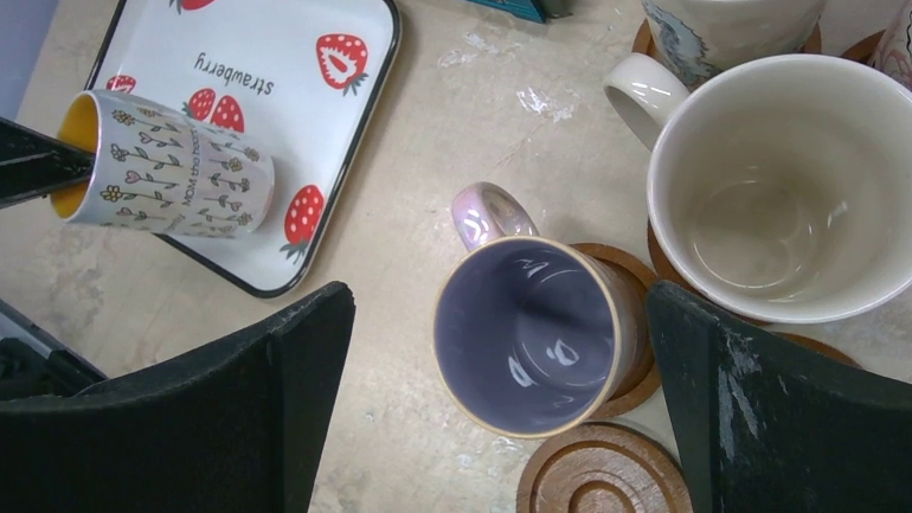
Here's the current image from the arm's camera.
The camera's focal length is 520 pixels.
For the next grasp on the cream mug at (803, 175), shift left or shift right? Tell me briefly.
Hmm, right.

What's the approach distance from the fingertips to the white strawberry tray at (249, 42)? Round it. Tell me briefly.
Still 35cm.

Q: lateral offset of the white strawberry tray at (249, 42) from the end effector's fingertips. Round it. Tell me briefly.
For the white strawberry tray at (249, 42): 23cm to the left.

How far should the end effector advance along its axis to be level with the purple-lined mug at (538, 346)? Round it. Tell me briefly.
Approximately 7cm.

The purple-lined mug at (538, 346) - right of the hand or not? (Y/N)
Y

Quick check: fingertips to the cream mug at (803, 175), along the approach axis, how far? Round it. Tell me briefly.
Looks like 10cm.

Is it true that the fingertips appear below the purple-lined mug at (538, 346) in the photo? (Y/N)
N.

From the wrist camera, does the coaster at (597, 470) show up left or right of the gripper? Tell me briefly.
Right, I think.

